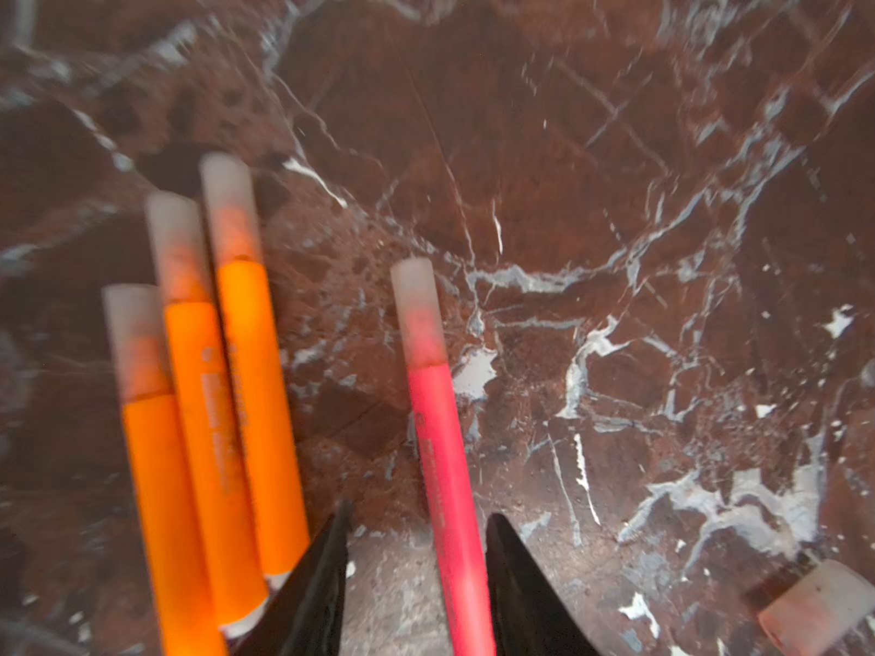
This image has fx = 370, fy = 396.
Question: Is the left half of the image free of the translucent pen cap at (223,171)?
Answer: No

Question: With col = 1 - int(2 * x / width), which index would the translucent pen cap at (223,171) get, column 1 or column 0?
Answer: Column 1

